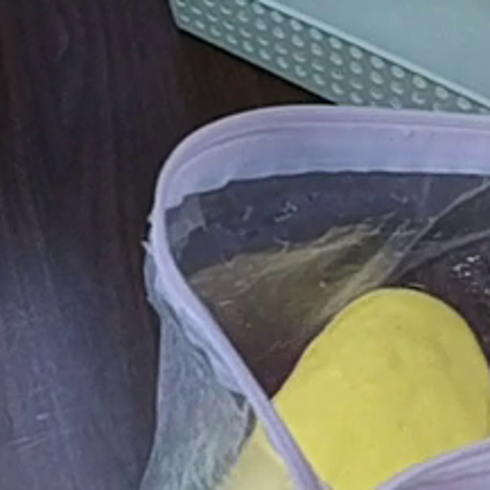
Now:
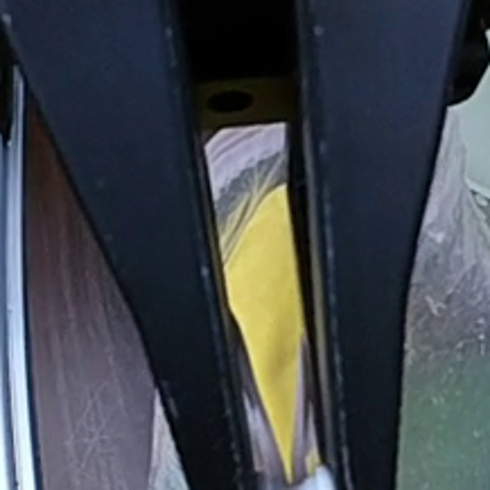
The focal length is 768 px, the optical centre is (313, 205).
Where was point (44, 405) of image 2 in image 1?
out of view
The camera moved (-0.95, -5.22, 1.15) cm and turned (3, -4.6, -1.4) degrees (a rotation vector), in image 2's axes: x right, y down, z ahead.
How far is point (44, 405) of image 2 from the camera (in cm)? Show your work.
Same point in image 1: out of view, so can't triangulate
Depth by eye ~ 46.1 cm
